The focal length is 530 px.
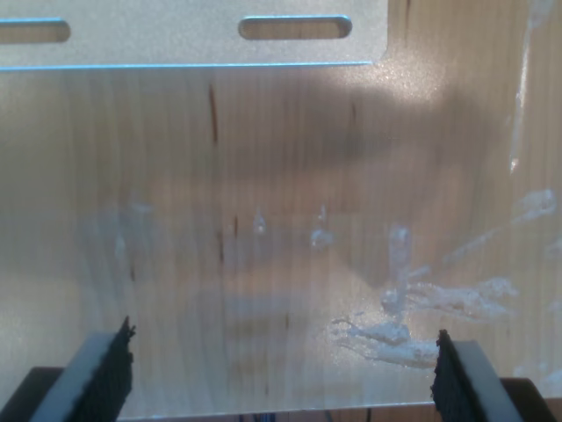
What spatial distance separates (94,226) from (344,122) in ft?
0.269

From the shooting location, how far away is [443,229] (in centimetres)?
17.2

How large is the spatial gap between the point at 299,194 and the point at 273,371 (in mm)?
60

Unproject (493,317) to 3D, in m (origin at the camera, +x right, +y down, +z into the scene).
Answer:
(0.069, 0.036, 0.179)

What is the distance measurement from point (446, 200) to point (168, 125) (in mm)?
89

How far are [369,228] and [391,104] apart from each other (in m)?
0.039

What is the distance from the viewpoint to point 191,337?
0.172 m

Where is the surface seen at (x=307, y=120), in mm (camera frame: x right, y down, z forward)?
(6, -27, 161)

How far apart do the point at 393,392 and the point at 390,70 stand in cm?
10.5

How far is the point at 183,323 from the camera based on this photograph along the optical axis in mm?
171

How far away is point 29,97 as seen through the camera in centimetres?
15.4

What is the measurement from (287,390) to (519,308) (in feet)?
0.268

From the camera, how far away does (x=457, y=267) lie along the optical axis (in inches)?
6.88

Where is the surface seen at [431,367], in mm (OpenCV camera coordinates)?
(48, 53, 181)

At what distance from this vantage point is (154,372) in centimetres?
17.3

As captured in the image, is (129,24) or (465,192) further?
(465,192)

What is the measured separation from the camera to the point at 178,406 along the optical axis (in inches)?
6.94

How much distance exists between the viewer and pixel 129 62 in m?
0.150

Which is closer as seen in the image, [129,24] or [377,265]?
[129,24]

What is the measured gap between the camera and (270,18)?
151 millimetres
